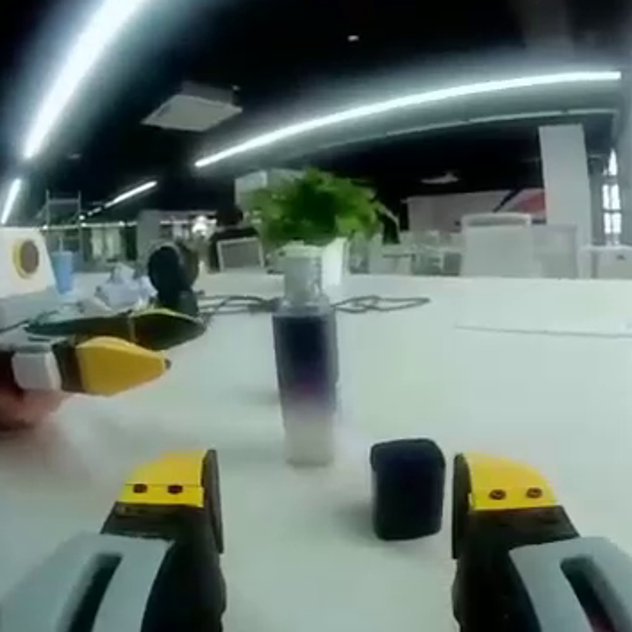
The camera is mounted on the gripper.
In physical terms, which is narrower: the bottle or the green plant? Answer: bottle
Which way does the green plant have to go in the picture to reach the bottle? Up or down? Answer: down
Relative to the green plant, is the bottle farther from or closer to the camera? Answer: closer
